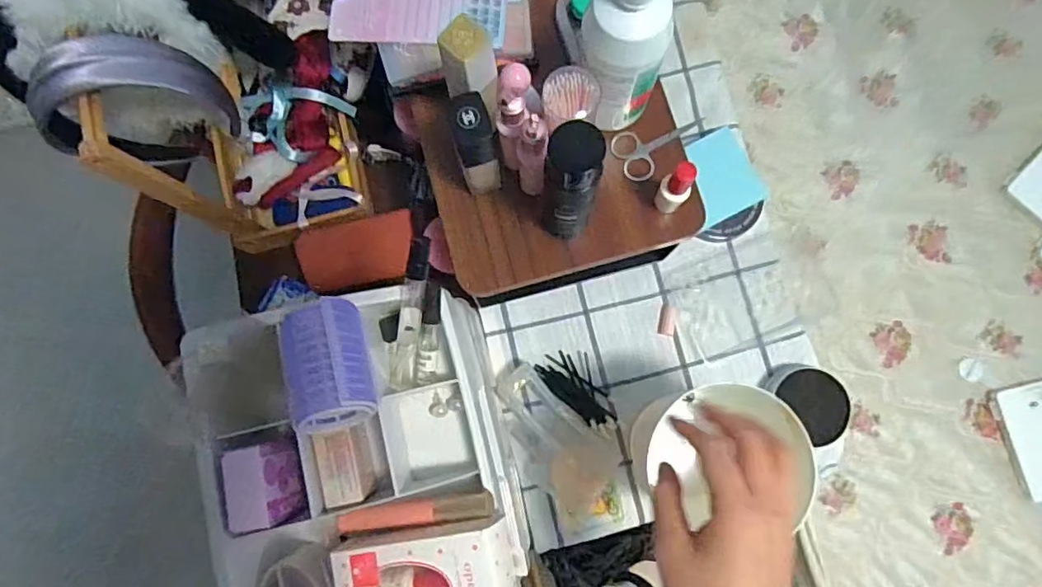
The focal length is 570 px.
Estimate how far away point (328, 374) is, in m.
0.33
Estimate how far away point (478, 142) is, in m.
0.43
